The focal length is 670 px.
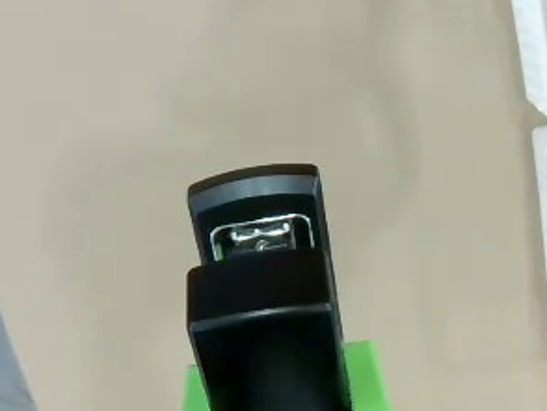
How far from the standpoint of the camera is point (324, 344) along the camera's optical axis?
0.118 meters

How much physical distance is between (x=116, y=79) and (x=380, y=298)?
0.848ft

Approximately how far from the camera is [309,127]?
18.86 inches

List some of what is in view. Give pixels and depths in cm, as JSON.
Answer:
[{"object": "black stapler", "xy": [270, 380], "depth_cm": 12.0}]

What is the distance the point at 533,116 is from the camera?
0.471 meters

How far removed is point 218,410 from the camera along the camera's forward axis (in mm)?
124

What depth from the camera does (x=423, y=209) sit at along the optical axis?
19.45 inches

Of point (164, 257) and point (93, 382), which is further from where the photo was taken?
point (93, 382)

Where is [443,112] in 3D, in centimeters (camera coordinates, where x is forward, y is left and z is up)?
(47.3, -12.2, 6.7)

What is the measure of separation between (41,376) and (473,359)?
1.195 feet

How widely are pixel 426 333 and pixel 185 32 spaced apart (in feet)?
0.973

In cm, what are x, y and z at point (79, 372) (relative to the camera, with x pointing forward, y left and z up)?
(54.5, 16.4, -14.2)

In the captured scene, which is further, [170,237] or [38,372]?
[38,372]

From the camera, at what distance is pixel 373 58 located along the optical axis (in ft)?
1.520

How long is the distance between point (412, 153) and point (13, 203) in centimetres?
30.5

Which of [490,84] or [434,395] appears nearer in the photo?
[490,84]

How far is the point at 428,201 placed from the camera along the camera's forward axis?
1.617 ft

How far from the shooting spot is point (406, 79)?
46.7 cm
